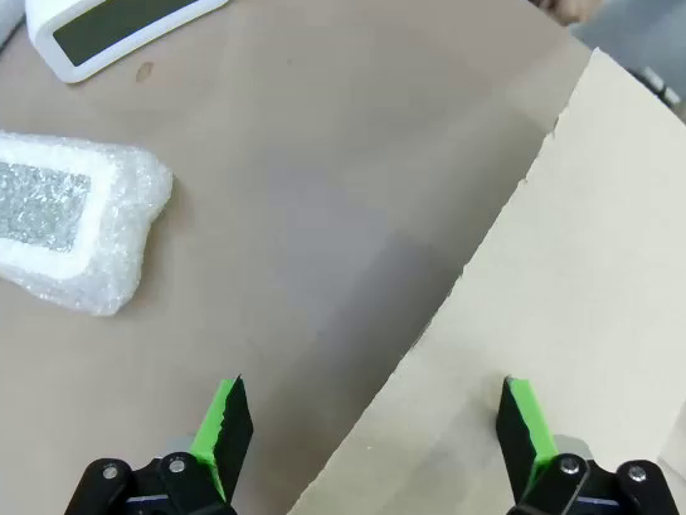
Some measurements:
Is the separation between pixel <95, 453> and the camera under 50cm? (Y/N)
Y
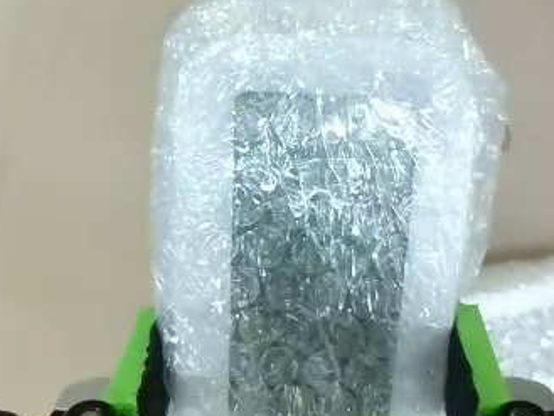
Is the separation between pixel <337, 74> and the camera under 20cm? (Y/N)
Y
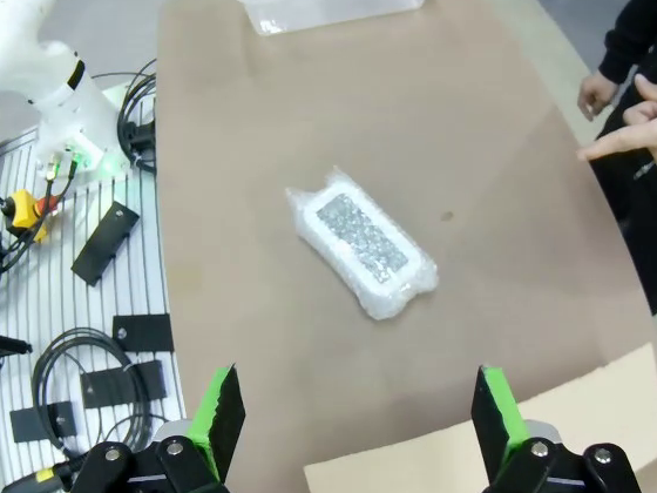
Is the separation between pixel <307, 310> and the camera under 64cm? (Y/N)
Y
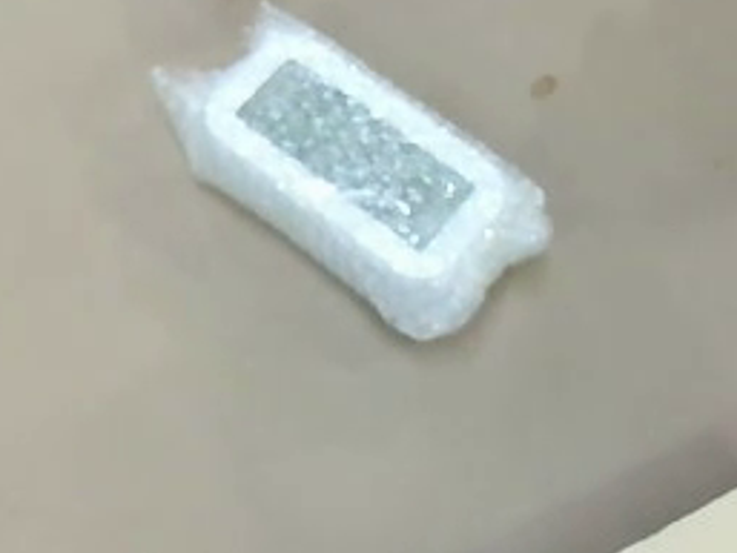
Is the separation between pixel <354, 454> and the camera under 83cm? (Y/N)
Y
